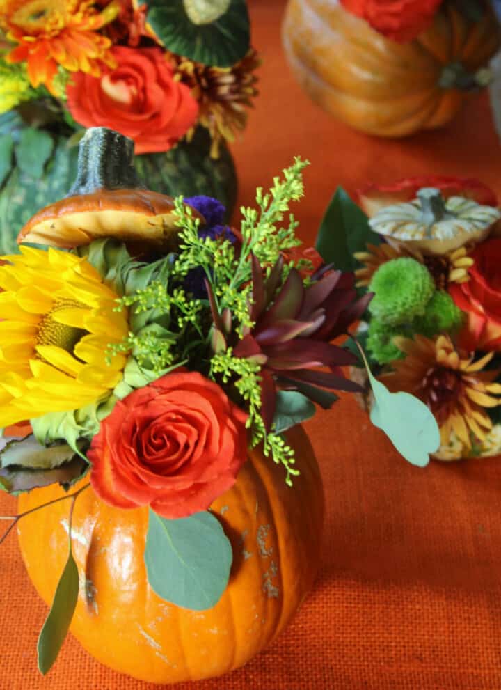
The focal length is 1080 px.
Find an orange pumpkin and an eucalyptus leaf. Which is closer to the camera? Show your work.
Orange pumpkin: pixel (160, 623), depth ≈ 51.7 cm
Eucalyptus leaf: pixel (404, 420), depth ≈ 46.4 cm
Depths: 46.4 < 51.7
Answer: eucalyptus leaf
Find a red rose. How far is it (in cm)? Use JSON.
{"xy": [169, 446], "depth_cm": 46.5}
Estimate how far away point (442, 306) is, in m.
0.645
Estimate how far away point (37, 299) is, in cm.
47.9
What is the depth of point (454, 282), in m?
0.653
